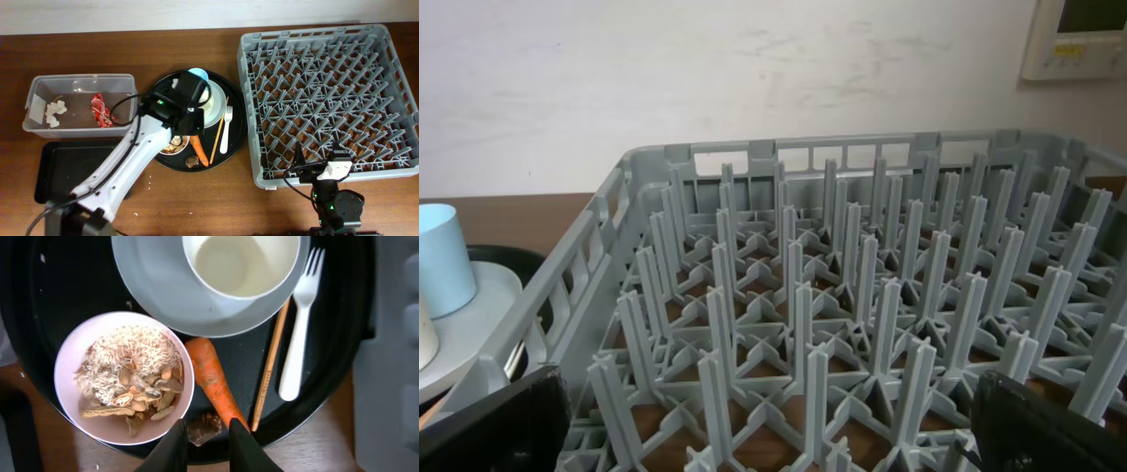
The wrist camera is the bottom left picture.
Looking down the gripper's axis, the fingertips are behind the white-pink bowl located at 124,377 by ten centimetres.
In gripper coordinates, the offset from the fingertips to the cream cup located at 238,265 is three centimetres right, six centimetres up and seventeen centimetres forward.
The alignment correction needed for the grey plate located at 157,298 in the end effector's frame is five centimetres left and three centimetres up.
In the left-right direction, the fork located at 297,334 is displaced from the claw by ten centimetres right.
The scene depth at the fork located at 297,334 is twenty-three centimetres.
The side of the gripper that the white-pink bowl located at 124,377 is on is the left.
